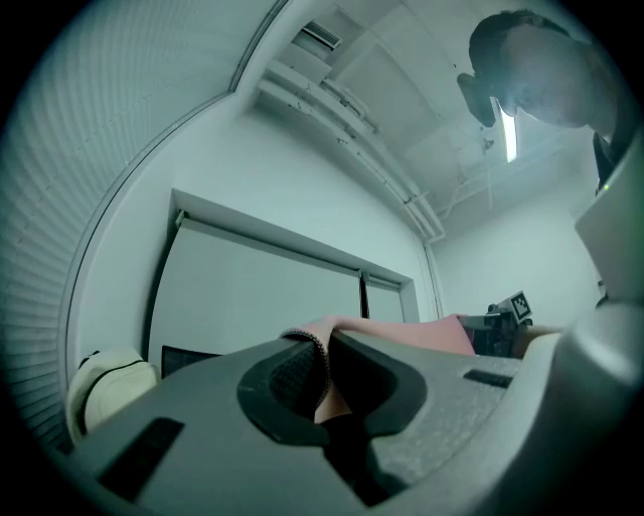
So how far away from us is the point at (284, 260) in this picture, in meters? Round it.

I'd say 0.89 m.

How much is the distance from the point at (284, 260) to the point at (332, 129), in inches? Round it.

It comes to 47 in.

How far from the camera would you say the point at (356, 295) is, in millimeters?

Close to 1185 mm.

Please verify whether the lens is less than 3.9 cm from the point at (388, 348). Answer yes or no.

No.

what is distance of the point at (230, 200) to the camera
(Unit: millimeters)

Roughly 638 mm from the viewpoint.

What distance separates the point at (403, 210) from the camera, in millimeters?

Somewhere near 2164 mm.

